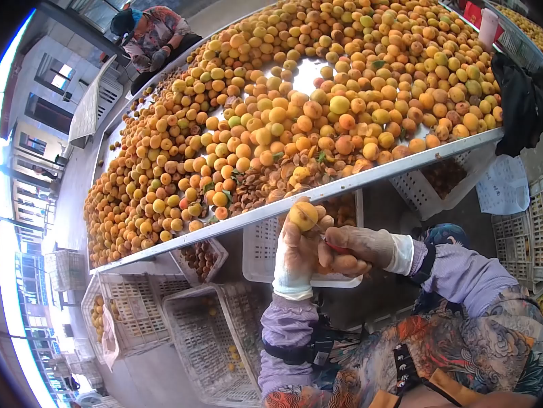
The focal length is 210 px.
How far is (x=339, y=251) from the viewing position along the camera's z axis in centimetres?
29.2

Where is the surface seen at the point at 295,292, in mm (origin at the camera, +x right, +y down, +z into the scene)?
(38, 144, 316)

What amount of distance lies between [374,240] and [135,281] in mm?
940

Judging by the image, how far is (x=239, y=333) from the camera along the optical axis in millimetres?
631

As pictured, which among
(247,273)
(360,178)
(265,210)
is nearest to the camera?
(360,178)

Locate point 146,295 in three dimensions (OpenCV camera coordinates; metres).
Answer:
(-0.556, 0.396, 0.733)

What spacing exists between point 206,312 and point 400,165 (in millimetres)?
1013

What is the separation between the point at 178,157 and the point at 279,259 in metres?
0.538

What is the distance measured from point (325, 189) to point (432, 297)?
333mm

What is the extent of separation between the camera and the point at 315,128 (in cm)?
47.1

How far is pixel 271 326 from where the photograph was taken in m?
0.309

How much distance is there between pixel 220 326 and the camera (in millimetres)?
914

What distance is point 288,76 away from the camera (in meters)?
0.556

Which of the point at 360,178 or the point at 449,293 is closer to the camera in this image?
the point at 449,293

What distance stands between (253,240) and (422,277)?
52.2 centimetres

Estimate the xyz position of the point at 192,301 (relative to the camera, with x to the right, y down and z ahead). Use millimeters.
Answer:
(-385, 458, 864)

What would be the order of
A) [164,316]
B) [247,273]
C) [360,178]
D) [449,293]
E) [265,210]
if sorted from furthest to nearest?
[164,316]
[247,273]
[265,210]
[360,178]
[449,293]

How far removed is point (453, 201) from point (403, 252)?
0.366 metres

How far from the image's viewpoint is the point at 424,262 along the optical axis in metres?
0.252

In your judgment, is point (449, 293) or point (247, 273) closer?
point (449, 293)

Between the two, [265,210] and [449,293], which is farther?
[265,210]

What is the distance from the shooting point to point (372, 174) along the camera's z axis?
36.8 centimetres

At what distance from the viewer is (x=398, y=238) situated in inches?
11.20
